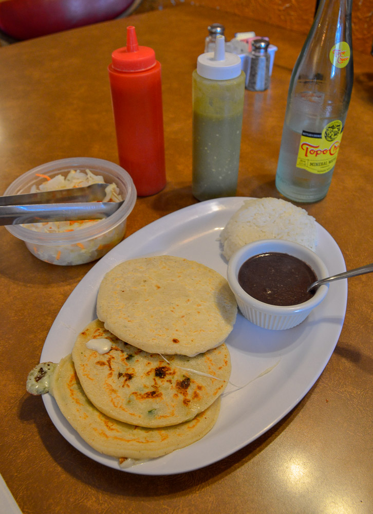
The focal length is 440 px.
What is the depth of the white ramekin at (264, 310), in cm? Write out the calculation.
Edges: (228, 285), (328, 285)
Actual size ≈ 8.4 cm
Size in the image = 328 - 228 = 100 px
Distance = focal length * actual size / size in the image = 440 * 8.4 / 100 = 37.0 cm
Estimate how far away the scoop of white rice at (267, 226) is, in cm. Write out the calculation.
Edges: (220, 233), (316, 223)
Actual size ≈ 9.6 cm
Size in the image = sqrt((316 - 220)^2 + (233 - 223)^2) = 97 px
Distance = focal length * actual size / size in the image = 440 * 9.6 / 97 = 43.5 cm
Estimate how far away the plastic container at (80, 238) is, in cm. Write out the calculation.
Edges: (3, 193), (136, 193)
Actual size ≈ 13.3 cm
Size in the image = 136 - 3 = 133 px
Distance = focal length * actual size / size in the image = 440 * 13.3 / 133 = 44.0 cm
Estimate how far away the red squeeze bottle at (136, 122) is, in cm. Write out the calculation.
Edges: (133, 26), (140, 196)
Actual size ≈ 18.0 cm
Size in the image = sqrt((140 - 133)^2 + (196 - 26)^2) = 170 px
Distance = focal length * actual size / size in the image = 440 * 18.0 / 170 = 46.6 cm
